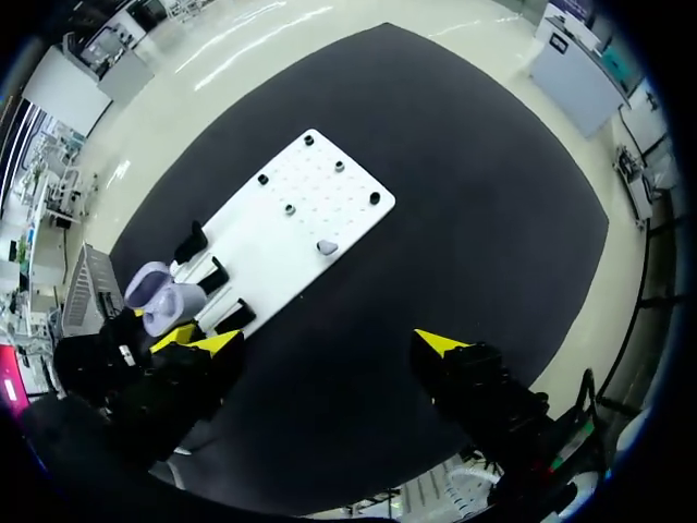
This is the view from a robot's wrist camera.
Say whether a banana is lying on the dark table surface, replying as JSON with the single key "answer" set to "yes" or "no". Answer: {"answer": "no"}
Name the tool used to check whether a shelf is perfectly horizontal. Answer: A spirit level
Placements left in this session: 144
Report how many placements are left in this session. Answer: 144 placements
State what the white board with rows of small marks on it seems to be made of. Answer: It seems to be made of smooth, rigid plastic.
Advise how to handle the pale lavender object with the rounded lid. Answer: Grip it gently by the sides
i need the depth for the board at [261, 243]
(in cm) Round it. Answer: approximately 27 centimetres
